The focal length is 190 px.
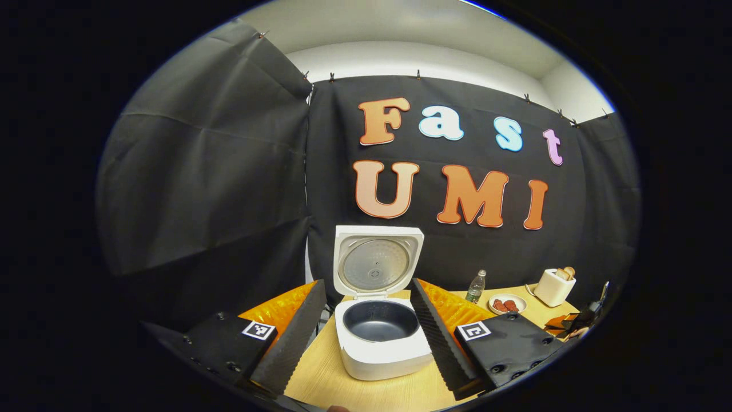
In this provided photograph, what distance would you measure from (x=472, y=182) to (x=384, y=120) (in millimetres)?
576

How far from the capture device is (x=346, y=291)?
485 millimetres

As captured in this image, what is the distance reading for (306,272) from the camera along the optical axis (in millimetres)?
1027

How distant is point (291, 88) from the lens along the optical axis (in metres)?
0.729

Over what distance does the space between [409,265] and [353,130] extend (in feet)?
2.673

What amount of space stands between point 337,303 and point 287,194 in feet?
2.982

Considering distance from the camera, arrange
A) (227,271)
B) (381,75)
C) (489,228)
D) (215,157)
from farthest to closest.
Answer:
1. (381,75)
2. (489,228)
3. (227,271)
4. (215,157)

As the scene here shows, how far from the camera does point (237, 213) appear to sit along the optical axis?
0.512 m

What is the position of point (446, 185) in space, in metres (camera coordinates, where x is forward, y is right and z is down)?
(0.816, 0.386, -0.126)

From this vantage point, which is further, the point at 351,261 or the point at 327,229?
the point at 327,229

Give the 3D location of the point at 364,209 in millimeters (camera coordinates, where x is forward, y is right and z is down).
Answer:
(937, -11, 6)

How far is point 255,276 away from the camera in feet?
1.960

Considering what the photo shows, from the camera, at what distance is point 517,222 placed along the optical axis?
0.726 m

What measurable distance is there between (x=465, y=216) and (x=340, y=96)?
41.09 inches

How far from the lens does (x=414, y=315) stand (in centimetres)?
40.7

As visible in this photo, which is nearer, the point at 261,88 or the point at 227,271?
the point at 227,271

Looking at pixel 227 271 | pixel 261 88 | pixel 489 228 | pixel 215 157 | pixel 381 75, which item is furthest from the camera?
pixel 381 75

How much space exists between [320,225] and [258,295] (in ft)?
1.830

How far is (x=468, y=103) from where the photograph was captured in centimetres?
75.1

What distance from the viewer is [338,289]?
1.570 ft

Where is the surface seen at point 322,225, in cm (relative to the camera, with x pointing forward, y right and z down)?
(101.6, -25.0, 10.7)

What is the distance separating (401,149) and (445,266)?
72.5 cm

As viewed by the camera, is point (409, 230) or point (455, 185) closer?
point (409, 230)
